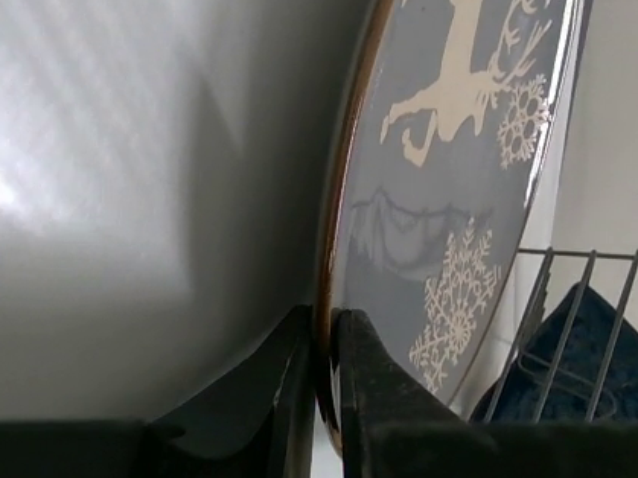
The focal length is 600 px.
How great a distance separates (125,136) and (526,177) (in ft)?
0.666

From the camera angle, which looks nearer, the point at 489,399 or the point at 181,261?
the point at 181,261

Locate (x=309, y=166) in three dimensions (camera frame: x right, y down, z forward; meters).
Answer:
(-0.002, -0.017, 0.138)

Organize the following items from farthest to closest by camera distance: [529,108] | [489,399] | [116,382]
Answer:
[489,399] > [529,108] > [116,382]

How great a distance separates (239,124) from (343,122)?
2.1 centimetres

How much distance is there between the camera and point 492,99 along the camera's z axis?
0.206m

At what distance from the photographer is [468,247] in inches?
8.92

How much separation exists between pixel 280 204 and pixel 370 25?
4.2 centimetres

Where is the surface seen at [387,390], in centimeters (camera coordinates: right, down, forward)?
(1.0, 2.3, 8.9)

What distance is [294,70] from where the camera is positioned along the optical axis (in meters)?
0.122

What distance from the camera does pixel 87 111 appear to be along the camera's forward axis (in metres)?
0.083

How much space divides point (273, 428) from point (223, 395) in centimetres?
1.5

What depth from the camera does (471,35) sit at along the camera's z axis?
17.5 cm

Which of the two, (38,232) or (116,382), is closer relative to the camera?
(38,232)

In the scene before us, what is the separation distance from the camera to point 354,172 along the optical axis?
0.435 ft

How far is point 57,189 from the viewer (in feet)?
0.270

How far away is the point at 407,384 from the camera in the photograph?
0.092 m

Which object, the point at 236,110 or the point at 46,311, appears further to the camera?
the point at 236,110

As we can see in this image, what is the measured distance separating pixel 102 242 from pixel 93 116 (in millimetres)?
19

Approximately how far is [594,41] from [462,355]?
0.331 metres

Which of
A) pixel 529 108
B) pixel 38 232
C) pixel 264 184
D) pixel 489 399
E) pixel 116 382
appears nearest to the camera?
pixel 38 232

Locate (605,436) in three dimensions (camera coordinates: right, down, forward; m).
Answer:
(0.016, 0.011, 0.032)

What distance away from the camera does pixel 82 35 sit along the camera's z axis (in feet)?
0.261
